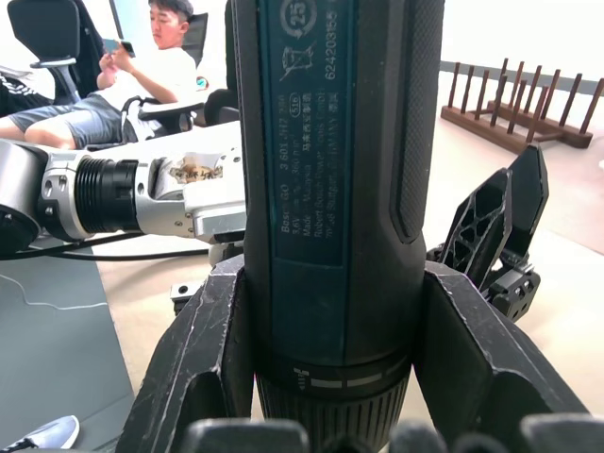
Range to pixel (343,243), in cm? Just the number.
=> 6.4
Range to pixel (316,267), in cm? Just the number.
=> 6.7
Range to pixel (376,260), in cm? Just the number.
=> 6.6
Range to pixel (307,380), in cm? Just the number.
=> 7.6
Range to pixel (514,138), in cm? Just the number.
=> 51.5
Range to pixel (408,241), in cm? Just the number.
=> 6.8
